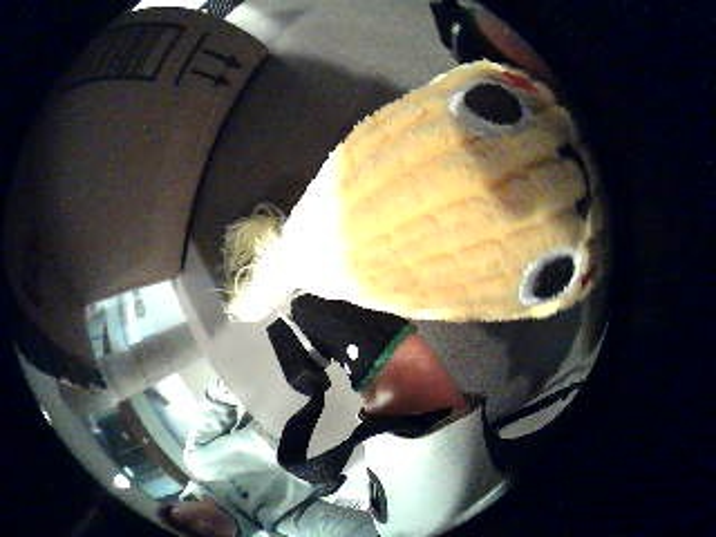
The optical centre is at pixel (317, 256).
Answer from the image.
The spot at pixel <182, 229> — depth (centimetres)? Roughly is fine. Digits only.
17
distance camera the spot at pixel <193, 231>
Measure in centimetres. Roughly is fine. Digits only.
17
Any idea how far the spot at pixel <171, 236> is from the spot at pixel <193, 231> (centimetres)? Roughly is fine. Digits only.
3
